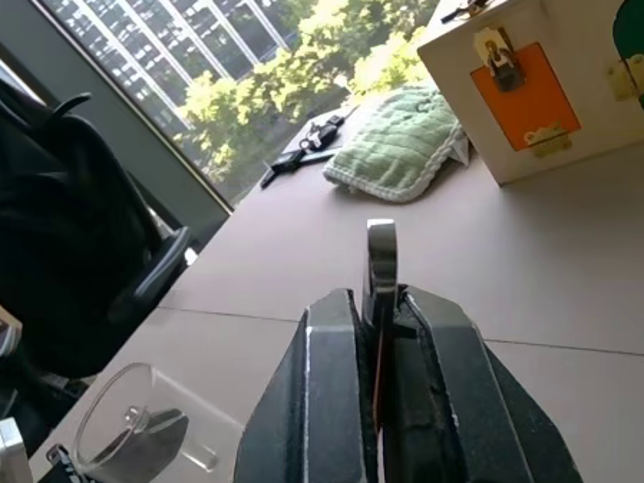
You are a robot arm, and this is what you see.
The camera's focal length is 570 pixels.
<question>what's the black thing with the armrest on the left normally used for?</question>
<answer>It's a chair, used for sitting on.</answer>
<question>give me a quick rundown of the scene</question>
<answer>A dark gripper is holding a thin shiny metal piece over a pale tabletop. On the table there's a clear cup at lower left, a green quilted cloth item, some small black items and a box with coloured panels and metal latches. A black chair sits to the left, and a big window looks out on trees and a building.</answer>
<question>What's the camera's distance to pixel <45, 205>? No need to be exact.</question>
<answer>Roughly 33 in.</answer>
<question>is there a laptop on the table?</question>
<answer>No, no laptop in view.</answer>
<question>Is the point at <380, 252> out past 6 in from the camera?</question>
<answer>No</answer>
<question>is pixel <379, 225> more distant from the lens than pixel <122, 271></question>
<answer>No</answer>
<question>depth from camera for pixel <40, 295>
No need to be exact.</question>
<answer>Approximately 34 in.</answer>
